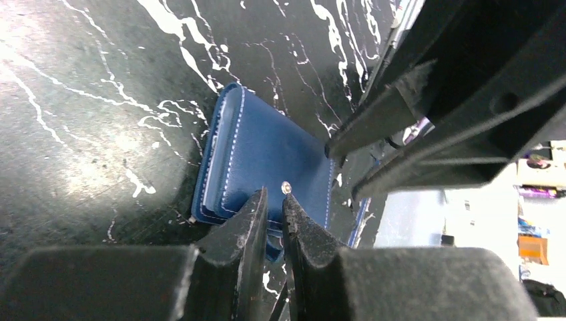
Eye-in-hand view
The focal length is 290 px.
The approach-axis offset between the TCP and the tiny metal stud is 2.3 centimeters.
The lateral shift required before the jaws line up with the tiny metal stud is 0.7 centimeters right.
The blue card holder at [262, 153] lies roughly 3.0 centimeters from the fingertips.
